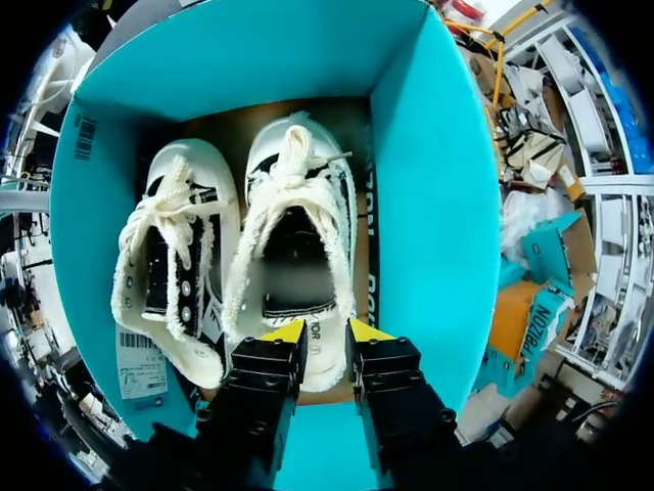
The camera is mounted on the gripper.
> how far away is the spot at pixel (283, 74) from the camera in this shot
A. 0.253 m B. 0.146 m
B. 0.146 m
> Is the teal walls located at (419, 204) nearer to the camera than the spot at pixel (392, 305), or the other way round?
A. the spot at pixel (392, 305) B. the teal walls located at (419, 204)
B. the teal walls located at (419, 204)
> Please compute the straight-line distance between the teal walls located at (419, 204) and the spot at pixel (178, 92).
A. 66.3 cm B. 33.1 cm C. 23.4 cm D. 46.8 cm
C. 23.4 cm
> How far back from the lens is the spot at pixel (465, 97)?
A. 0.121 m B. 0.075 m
B. 0.075 m
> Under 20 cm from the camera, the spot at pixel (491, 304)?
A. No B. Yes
B. Yes
